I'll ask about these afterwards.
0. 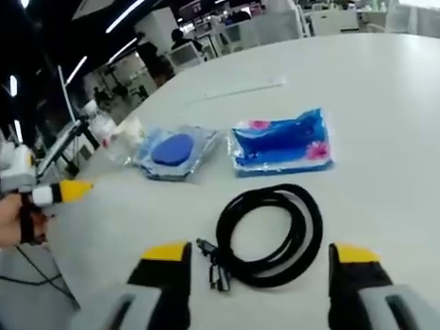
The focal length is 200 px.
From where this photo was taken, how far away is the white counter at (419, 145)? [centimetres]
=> 15.4 centimeters.
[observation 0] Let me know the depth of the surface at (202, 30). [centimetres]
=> 308.0 centimeters.
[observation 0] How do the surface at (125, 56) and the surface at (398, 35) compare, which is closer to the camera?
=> The surface at (398, 35).
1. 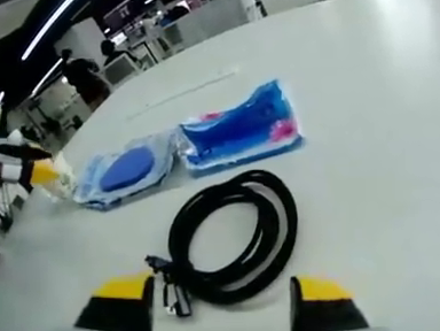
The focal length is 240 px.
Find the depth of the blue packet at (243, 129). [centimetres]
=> 26.5 centimeters.
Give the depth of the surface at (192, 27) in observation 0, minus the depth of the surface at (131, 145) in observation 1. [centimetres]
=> 270.2 centimeters.
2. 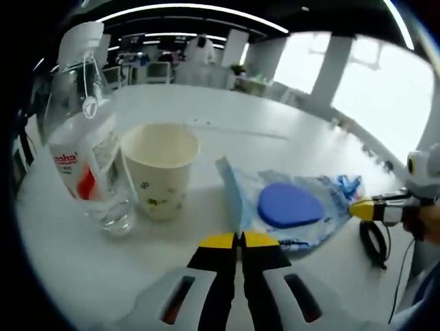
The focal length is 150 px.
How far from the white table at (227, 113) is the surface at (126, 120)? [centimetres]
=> 30.7 centimeters.
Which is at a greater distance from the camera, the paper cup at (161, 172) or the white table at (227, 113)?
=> The white table.
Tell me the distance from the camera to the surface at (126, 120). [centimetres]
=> 28.1 centimeters.
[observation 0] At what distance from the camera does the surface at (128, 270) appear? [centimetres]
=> 22.6 centimeters.
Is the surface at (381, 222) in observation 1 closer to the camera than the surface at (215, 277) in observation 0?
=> Yep.
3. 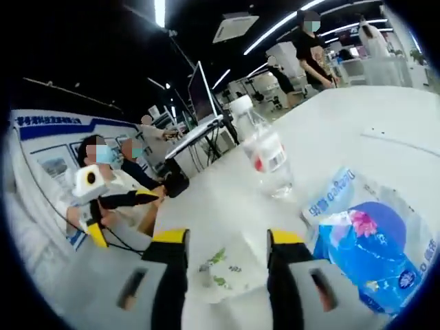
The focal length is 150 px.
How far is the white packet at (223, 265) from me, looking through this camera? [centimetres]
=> 11.8 centimeters.
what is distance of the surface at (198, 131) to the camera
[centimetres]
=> 50.5 centimeters.
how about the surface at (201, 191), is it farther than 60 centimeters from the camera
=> Nope.
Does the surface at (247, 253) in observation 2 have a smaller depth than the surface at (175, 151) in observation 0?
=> Yep.
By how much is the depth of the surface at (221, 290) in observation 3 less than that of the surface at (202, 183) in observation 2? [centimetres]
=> 9.0 centimeters.
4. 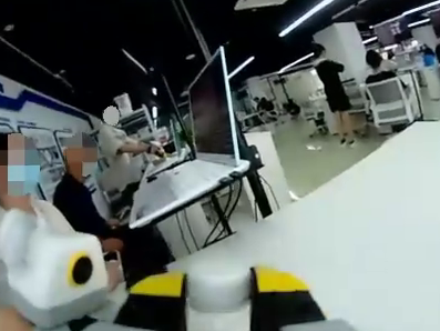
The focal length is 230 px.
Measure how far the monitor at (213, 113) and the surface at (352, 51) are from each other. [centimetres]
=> 540.1 centimeters.
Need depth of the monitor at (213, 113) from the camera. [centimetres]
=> 54.0 centimeters.
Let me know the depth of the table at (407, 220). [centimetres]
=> 29.3 centimeters.
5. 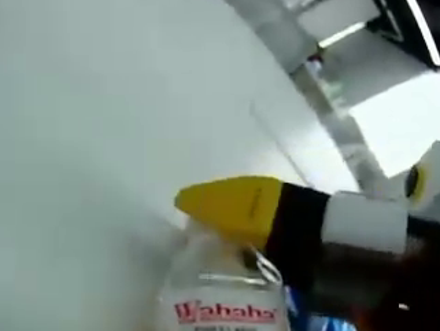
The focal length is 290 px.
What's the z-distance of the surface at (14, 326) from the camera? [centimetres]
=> 7.3 centimeters.
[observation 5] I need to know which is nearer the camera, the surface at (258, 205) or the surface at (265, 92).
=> The surface at (258, 205).
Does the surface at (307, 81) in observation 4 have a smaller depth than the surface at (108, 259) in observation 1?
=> Nope.
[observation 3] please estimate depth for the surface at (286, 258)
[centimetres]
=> 6.3 centimeters.
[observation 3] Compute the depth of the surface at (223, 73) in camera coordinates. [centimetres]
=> 475.5 centimeters.
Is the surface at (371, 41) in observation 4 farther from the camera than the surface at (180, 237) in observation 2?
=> Yep.
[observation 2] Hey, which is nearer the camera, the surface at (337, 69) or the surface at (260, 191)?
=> The surface at (260, 191).
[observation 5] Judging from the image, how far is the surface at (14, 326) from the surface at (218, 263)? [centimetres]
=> 8.5 centimeters.
